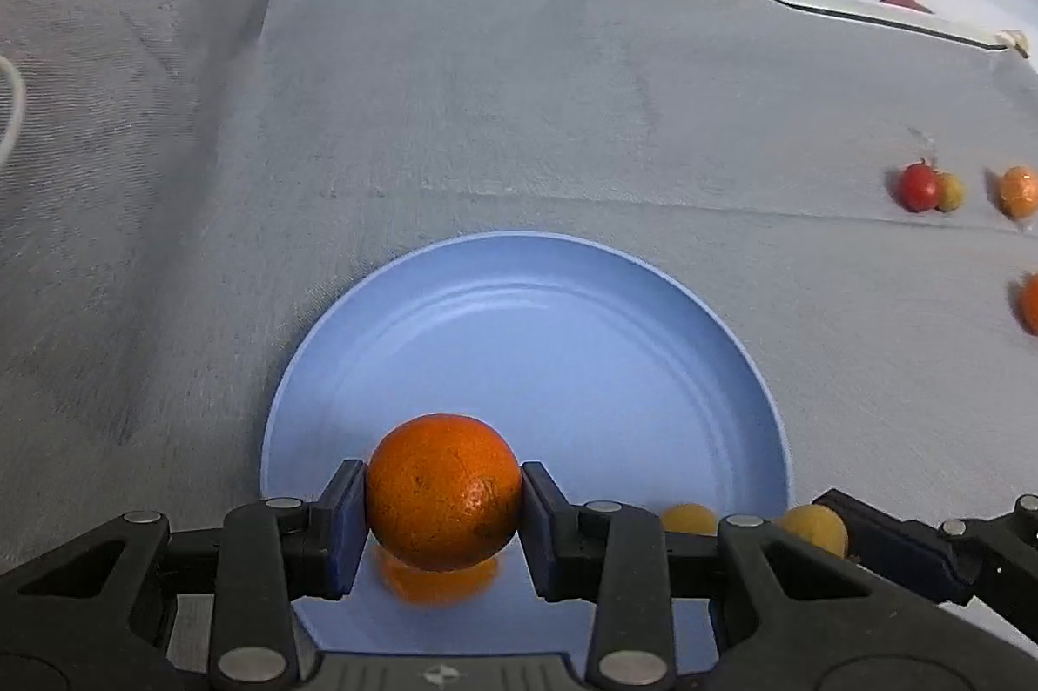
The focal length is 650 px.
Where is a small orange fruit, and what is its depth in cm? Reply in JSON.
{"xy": [443, 490], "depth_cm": 12.7}
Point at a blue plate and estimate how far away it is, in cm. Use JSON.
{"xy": [607, 376], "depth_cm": 25.7}
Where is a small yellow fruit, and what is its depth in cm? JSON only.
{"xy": [830, 526], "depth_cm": 15.1}
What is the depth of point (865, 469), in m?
0.253
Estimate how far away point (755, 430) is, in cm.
23.7
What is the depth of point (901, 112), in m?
0.374
